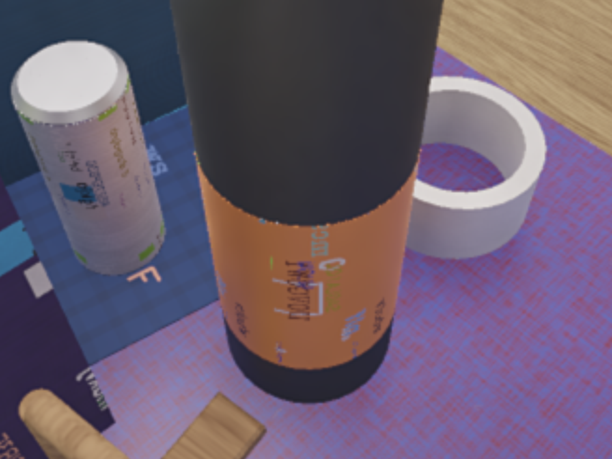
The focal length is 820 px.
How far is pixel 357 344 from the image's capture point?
1.253ft

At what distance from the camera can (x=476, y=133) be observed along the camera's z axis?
1.651ft

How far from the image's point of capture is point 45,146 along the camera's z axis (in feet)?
1.221

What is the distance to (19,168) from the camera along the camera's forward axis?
497 millimetres

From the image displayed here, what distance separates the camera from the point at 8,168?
0.492 meters

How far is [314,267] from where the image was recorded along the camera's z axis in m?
0.317

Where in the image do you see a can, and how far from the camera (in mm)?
(92, 153), 376 mm

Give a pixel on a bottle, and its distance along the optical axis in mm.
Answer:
[306, 62], 230 mm
